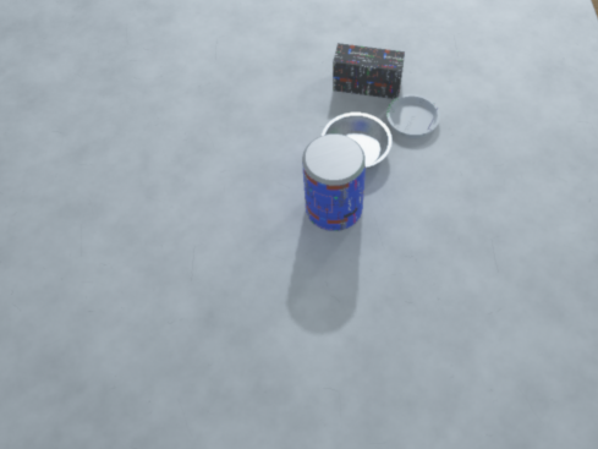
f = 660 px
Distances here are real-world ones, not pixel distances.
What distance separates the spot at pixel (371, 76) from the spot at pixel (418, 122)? 9 centimetres
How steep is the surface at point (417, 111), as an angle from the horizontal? 1°
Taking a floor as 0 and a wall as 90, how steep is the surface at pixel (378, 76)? 90°
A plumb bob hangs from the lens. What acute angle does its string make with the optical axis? 32°
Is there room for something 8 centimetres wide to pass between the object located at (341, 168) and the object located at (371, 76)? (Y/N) Y
